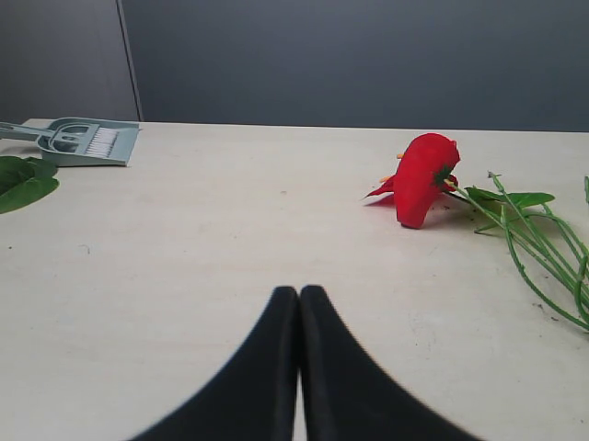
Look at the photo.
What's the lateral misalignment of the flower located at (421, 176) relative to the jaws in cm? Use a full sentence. Lining my fingers up with the flower located at (421, 176) takes a sideways move of 11.8 cm to the right.
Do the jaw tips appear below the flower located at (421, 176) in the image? Yes.
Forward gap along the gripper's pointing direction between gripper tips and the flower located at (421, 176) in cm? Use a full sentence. The along-axis distance from the fingertips to the flower located at (421, 176) works out to 30.4 cm.
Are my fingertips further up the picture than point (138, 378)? Yes.
